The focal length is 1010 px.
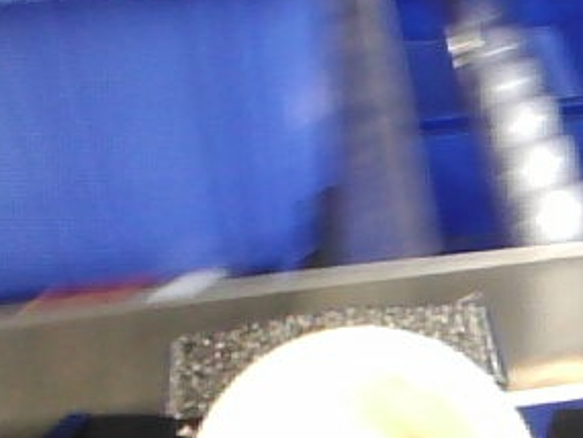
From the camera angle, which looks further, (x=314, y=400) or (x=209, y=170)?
(x=209, y=170)

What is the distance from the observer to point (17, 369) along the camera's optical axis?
43.9 cm

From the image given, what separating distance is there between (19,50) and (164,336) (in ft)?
0.474

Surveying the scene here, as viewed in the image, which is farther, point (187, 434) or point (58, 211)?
point (58, 211)

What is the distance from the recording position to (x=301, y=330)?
4.76 inches

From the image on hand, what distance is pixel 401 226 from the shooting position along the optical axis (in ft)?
1.464

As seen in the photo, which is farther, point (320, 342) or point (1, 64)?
point (1, 64)

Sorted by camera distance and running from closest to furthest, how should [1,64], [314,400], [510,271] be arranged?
[314,400], [1,64], [510,271]

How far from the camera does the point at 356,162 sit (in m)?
0.473

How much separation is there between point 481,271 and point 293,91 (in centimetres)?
11.4

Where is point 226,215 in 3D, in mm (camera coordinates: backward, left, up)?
(-406, 26, 1)

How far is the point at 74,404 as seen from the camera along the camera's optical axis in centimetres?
44.5

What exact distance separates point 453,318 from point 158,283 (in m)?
0.310

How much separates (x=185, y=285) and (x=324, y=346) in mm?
324

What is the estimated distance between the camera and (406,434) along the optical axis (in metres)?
0.112

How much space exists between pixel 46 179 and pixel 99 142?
2.7cm

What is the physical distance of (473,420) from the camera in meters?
0.109

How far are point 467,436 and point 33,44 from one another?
0.871 ft

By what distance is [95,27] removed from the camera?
0.337 meters

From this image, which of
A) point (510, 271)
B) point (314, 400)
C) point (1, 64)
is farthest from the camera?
point (510, 271)

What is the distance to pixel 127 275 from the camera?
42.1cm

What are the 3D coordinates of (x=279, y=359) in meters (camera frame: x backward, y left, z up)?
(-0.108, 0.001, -0.015)

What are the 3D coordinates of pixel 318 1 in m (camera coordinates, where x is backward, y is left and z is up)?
(-0.343, -0.009, 0.074)
